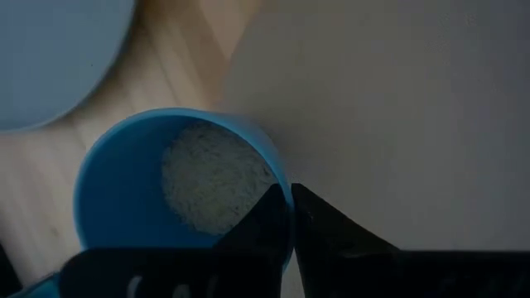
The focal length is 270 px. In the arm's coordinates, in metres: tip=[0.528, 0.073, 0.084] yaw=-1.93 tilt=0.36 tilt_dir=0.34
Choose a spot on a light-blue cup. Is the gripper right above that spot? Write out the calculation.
Light-blue cup: pixel (126, 218)
Spot straight below the gripper: (308, 171)
Offset right in the image ~ -0.073 m
Offset up in the image ~ -0.011 m
Image right, in the arm's axes = (cos(yaw), sin(yaw)) = (cos(-1.93), sin(-1.93)) = (-0.352, -0.936)
Image up, in the arm's axes = (-sin(yaw), cos(yaw)) = (0.936, -0.352)
Move = offset right * image right + offset up * image up = -0.073 * (-0.352, -0.936) + (-0.011) * (0.936, -0.352) = (0.015, 0.072) m
New position = tip + move = (0.528, 0.073) + (0.015, 0.072) = (0.543, 0.145) m
Distance to move = sqrt(0.015**2 + 0.072**2) = 0.074 m
Lined up (within 0.02 m)? 0.074 >= 0.02, so no
